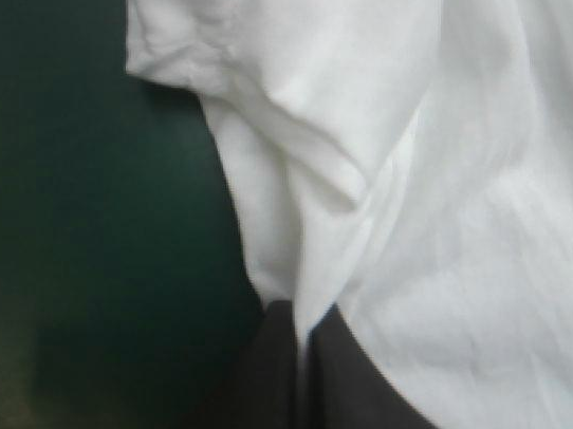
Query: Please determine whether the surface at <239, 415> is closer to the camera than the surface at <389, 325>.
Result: Yes.
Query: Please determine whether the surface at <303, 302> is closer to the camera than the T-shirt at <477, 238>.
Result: Yes.
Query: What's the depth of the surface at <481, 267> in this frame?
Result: 13 cm.
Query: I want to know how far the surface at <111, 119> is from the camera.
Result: 13 cm.
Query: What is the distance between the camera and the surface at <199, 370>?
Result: 13 cm.
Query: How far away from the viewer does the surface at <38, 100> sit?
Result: 13 cm.
